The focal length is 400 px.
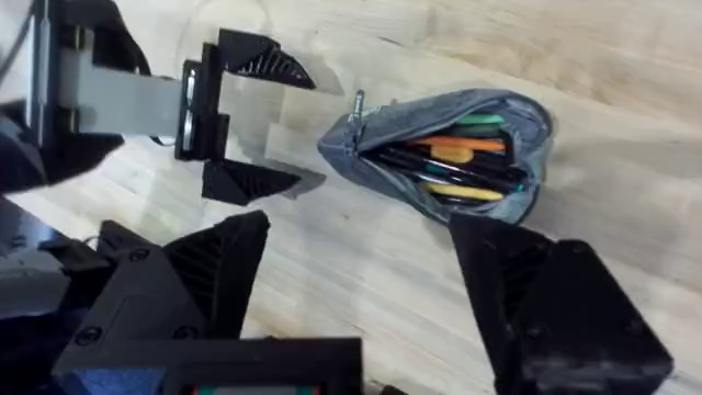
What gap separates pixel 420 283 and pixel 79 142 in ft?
1.203

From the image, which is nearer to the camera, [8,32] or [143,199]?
[143,199]

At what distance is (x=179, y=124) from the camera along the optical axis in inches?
15.90

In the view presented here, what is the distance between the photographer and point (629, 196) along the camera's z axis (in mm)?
380

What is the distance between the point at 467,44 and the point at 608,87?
14.1 centimetres

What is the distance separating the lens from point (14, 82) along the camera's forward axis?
705mm

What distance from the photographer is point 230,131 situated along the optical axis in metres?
0.545

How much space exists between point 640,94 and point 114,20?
47.5 cm

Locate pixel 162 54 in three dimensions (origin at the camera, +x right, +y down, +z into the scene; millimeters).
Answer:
(-278, -199, 578)

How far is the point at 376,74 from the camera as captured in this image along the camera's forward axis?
1.520 feet

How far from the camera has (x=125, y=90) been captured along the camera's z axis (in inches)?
14.07

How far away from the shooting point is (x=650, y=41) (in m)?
0.366

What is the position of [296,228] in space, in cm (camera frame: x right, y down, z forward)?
(-7.6, 4.8, 51.8)

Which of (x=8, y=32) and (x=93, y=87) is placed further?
(x=8, y=32)

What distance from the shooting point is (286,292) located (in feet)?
1.743

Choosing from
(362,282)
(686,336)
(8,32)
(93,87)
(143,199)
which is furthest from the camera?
(8,32)

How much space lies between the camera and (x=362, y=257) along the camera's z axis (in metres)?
0.487

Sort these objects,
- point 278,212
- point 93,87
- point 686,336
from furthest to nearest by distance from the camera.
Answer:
point 278,212 → point 686,336 → point 93,87

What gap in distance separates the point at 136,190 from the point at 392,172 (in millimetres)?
442

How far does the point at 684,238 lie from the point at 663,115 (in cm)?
11.4

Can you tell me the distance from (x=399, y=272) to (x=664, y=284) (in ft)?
0.839

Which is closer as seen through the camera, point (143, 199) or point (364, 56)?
point (364, 56)

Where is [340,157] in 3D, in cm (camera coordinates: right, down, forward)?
(-1.5, -3.4, 39.3)
